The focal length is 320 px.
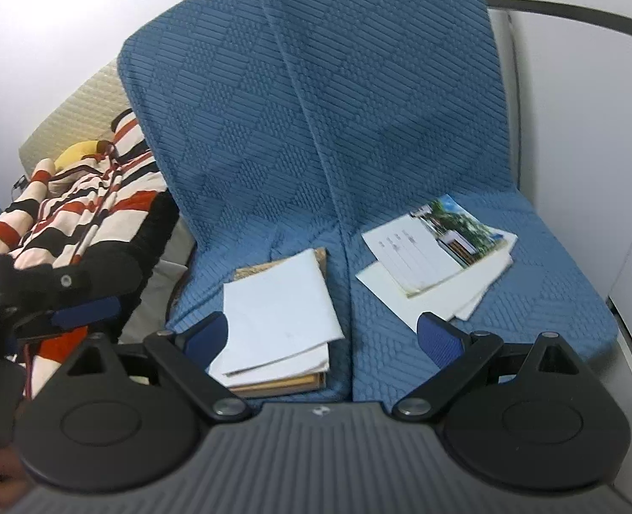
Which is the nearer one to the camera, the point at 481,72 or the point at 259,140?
the point at 481,72

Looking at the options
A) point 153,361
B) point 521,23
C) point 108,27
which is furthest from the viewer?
point 108,27

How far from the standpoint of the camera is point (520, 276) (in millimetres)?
401

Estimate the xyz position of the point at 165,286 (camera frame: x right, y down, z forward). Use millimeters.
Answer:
(-314, 62, 605)

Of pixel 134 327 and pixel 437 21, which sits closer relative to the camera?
pixel 437 21

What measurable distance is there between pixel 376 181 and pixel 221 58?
0.36m

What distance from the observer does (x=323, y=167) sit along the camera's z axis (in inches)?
20.69

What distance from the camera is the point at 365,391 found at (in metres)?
0.36

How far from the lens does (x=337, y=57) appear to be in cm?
42.3

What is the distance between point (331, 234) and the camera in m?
0.61

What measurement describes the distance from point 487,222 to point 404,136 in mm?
208

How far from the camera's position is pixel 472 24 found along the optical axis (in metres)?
0.35

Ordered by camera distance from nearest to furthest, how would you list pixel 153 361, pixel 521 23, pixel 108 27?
pixel 153 361 < pixel 521 23 < pixel 108 27

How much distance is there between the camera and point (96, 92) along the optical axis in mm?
1254

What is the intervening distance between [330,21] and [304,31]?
43 millimetres

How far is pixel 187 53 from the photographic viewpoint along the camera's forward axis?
0.45 metres

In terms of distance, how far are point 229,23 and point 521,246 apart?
611 millimetres

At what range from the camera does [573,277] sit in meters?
0.35

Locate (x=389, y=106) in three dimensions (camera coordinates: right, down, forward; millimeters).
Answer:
(119, -244, 465)

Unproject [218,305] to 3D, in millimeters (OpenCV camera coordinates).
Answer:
(-179, 89, 556)

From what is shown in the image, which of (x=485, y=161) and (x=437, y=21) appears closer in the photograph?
(x=437, y=21)

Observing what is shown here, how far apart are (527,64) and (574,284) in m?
0.40

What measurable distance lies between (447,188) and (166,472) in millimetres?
591
